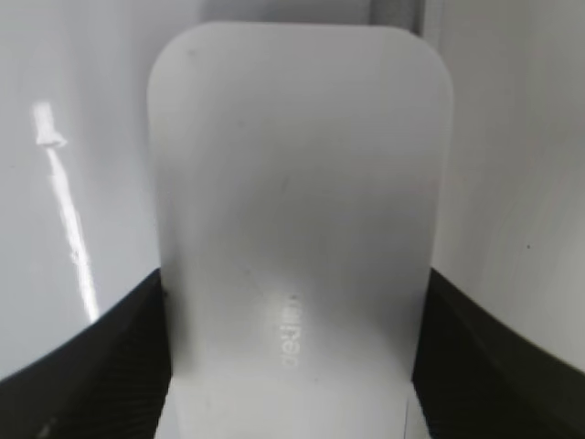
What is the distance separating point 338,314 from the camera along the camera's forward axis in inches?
4.28

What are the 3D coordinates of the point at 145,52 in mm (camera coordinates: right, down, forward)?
(-43, -44, 131)

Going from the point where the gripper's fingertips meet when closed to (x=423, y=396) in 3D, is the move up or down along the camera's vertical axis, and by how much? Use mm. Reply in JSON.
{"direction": "down", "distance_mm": 20}

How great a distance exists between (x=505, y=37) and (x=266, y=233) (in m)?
0.088

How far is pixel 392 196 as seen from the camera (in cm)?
9.8

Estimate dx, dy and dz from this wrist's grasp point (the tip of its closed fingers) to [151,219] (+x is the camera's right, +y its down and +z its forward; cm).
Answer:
(-4.7, -2.0, 3.0)

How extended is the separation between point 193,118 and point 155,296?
0.132 ft

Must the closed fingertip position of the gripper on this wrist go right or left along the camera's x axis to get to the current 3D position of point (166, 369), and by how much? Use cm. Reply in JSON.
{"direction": "left", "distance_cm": 2.9}

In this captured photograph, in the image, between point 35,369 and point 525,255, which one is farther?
point 525,255

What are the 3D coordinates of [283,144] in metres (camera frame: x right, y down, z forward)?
(-0.002, -0.012, 0.095)

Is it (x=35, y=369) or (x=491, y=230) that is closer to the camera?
(x=35, y=369)

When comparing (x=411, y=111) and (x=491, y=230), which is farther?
(x=491, y=230)

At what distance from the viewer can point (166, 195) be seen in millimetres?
100

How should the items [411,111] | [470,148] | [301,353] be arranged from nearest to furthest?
[411,111]
[301,353]
[470,148]

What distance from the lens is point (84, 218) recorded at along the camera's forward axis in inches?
5.99

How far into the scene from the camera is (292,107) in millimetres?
92

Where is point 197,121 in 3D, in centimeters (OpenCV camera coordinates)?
(-2.0, -1.7, 9.3)

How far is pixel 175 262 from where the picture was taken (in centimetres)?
10.4

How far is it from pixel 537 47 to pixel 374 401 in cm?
10.7

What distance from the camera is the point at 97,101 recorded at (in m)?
0.138

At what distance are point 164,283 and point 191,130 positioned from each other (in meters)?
0.036

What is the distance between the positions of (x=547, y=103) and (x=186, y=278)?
11.3 cm

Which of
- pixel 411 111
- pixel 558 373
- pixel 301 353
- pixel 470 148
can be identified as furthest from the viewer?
pixel 470 148

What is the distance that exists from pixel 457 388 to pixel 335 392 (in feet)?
0.133

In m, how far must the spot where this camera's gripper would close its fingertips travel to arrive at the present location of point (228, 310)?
0.019

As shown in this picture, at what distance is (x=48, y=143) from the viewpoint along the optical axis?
0.472 feet

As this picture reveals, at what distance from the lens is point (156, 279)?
10.7 centimetres
